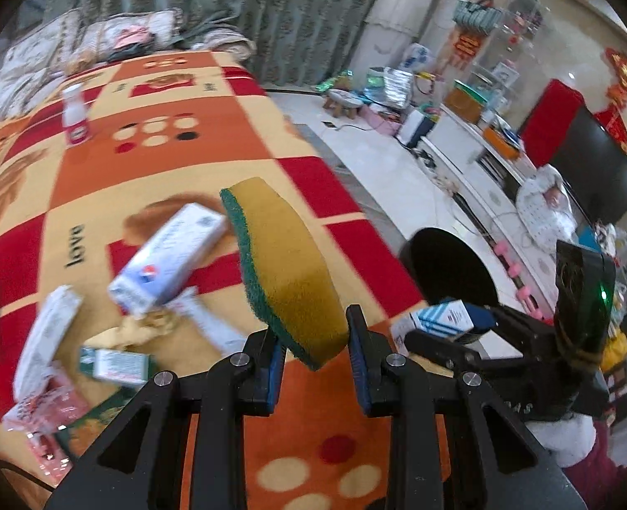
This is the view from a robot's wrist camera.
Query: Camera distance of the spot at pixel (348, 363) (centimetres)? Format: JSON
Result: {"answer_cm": 21.5}
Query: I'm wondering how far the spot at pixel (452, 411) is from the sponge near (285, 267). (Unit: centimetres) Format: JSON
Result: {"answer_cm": 7.3}
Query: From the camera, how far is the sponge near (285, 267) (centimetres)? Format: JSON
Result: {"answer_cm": 8.0}
